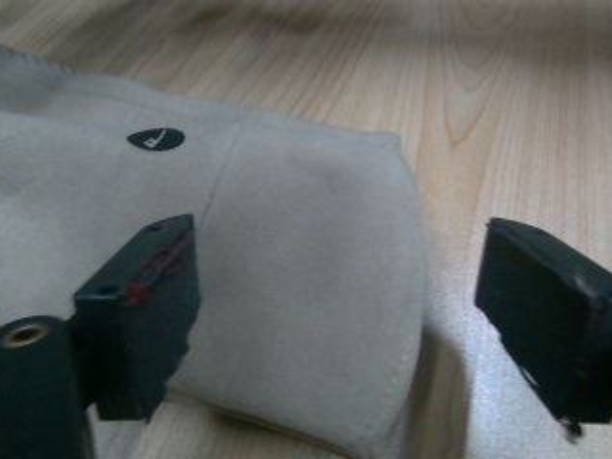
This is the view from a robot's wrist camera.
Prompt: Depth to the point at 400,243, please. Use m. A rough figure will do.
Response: 0.10 metres

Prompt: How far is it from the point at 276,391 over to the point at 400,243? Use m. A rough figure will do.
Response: 0.05 metres

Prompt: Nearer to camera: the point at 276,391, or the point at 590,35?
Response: the point at 276,391

